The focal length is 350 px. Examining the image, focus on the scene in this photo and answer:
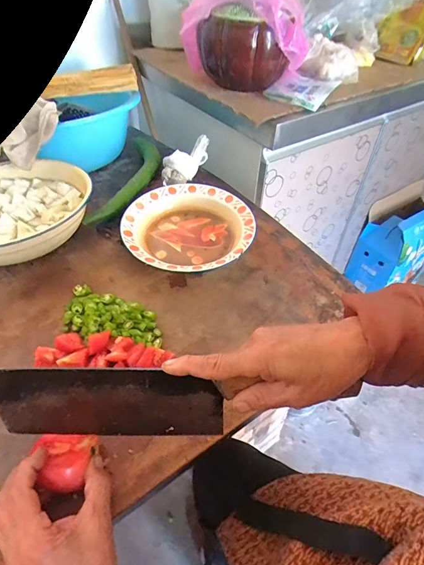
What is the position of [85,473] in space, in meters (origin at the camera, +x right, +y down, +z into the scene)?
(-0.115, 0.174, 0.322)

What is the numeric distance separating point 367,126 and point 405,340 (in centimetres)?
72.2

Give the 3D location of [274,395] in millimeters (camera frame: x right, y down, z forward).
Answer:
(49, 87, 273)

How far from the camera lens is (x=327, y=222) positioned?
99.4 cm

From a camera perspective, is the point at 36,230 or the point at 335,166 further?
the point at 335,166

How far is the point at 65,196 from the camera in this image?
59.4 cm

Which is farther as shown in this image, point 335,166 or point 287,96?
point 335,166

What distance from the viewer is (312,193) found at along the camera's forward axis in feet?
2.80

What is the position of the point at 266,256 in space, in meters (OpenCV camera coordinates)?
(0.087, -0.042, 0.564)

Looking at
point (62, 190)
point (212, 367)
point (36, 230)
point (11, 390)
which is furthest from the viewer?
point (62, 190)

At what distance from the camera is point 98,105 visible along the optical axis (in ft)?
2.44

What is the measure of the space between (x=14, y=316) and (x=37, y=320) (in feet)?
0.11

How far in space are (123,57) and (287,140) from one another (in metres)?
0.54

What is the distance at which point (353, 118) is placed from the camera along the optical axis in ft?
2.40

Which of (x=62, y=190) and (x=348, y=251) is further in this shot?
(x=348, y=251)

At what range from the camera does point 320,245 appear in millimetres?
1050

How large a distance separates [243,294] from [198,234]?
0.455 ft

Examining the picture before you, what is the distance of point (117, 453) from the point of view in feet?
1.21

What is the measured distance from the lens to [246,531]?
46.1 centimetres

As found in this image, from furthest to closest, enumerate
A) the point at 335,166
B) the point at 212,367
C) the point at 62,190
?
the point at 335,166, the point at 62,190, the point at 212,367

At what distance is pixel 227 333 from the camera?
47.3 centimetres

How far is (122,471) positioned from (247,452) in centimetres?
26.9

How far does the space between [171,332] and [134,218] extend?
0.21 meters
